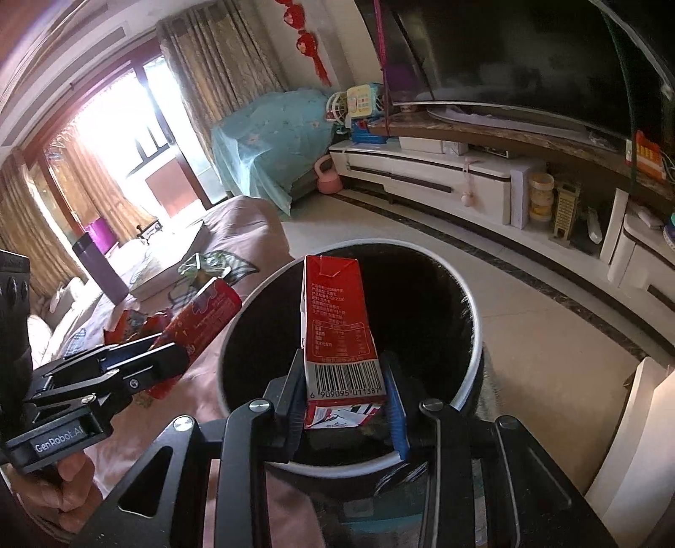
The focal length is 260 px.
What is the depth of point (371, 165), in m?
1.227
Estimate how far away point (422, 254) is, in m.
0.205
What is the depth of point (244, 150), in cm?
145.1
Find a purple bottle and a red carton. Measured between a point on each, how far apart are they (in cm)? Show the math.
Purple bottle: at (120, 290), depth ≈ 45.3 cm
Red carton: at (345, 383), depth ≈ 9.8 cm
Offset across the image ≈ 53.4 cm
Depth offset = 45.3 - 9.8 = 35.5 cm
Total distance = √(offset across the image² + depth offset²) = √(53.4² + 35.5²) = 64.1 cm
